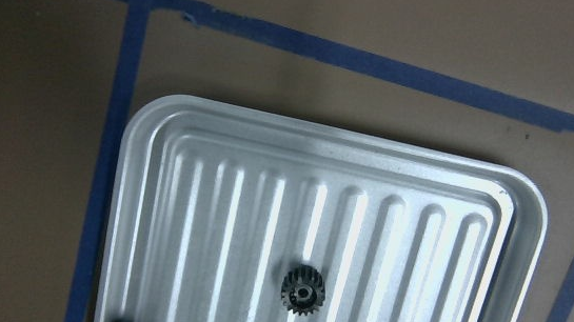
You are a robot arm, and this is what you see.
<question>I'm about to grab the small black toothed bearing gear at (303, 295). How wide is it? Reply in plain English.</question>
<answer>From the image, the width of the small black toothed bearing gear at (303, 295) is estimated at 2.0 cm.</answer>
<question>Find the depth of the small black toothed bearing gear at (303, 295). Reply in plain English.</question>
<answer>Along the camera's viewing axis, the small black toothed bearing gear at (303, 295) is 23.6 cm out.</answer>
